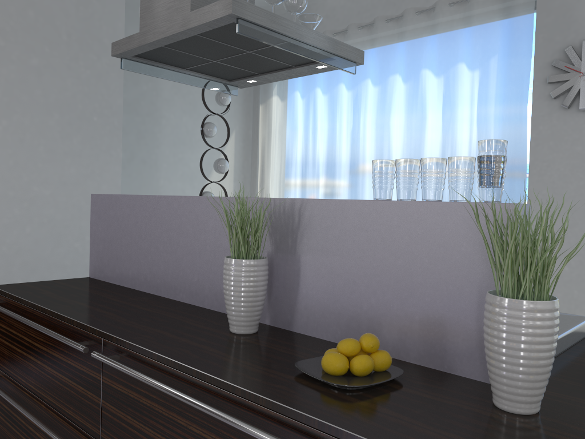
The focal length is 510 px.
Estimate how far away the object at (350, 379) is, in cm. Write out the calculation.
Edges: (294, 364), (398, 376)
Physical size ~ 26.6 cm
Size in pixels = sqrt((398 - 294)**2 + (376 - 364)**2) = 105 px
Depth = focal length * physical size / size in pixels = 510 * 26.6 / 105 = 129.2 cm
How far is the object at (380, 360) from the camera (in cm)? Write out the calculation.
Edges: (370, 357), (391, 357)
Physical size ~ 5.2 cm
Size in pixels = 391 - 370 = 21 px
Depth = focal length * physical size / size in pixels = 510 * 5.2 / 21 = 126.3 cm
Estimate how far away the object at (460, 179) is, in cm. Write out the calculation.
Edges: (461, 156), (461, 201)
Physical size ~ 12.1 cm
Size in pixels = 201 - 156 = 45 px
Depth = focal length * physical size / size in pixels = 510 * 12.1 / 45 = 137.1 cm
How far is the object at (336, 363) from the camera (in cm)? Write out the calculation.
Edges: (321, 363), (349, 363)
Physical size ~ 6.8 cm
Size in pixels = 349 - 321 = 28 px
Depth = focal length * physical size / size in pixels = 510 * 6.8 / 28 = 123.9 cm
